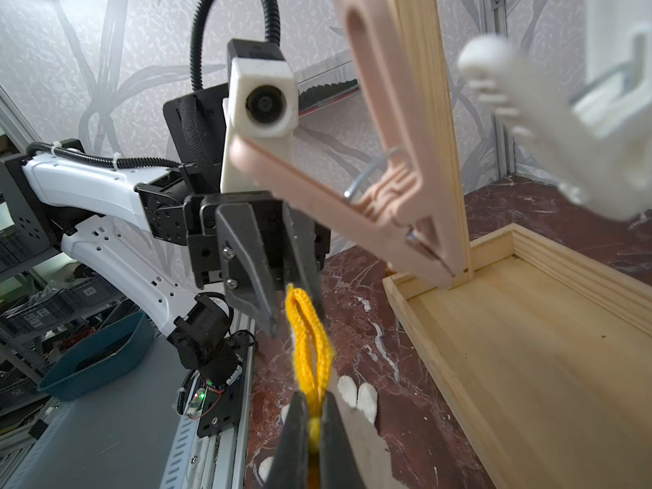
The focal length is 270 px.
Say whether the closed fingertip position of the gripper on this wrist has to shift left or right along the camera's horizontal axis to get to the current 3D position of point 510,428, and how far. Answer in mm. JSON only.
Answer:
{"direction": "right", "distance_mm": 192}

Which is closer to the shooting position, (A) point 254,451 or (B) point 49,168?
(B) point 49,168

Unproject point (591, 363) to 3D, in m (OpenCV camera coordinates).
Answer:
(0.287, 0.121, 0.314)

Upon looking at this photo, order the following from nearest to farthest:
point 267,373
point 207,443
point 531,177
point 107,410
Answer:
point 207,443
point 267,373
point 107,410
point 531,177

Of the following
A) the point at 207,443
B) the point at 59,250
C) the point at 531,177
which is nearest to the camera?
the point at 59,250

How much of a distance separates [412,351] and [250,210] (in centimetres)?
34.1

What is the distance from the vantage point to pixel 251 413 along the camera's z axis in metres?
0.420

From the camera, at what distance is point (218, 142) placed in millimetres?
225

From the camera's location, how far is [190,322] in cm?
42.4

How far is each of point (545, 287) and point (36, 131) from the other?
1003 mm

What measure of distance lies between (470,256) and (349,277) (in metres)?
0.244

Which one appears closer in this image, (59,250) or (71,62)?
(59,250)

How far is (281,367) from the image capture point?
1.554ft

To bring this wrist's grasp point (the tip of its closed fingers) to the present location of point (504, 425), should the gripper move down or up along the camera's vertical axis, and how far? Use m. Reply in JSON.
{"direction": "down", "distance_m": 0.124}

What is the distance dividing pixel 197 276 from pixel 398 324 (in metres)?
0.355

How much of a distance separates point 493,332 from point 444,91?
301 mm

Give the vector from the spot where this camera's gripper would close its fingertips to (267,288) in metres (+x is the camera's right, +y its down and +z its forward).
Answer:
(-0.025, -0.031, 0.040)

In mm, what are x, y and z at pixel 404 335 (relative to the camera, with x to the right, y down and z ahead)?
(122, 133, 439)

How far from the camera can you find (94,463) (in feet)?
1.443

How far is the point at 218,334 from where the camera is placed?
45.0 centimetres

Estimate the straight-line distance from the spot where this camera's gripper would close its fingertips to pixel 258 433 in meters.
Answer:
0.367

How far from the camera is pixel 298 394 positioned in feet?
0.298

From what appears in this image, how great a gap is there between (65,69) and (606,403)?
0.974m

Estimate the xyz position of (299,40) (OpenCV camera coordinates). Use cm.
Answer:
(-5.8, -41.0, 59.2)

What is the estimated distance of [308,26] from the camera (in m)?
0.586

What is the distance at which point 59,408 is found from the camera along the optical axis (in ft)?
1.968

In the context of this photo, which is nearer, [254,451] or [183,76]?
[254,451]
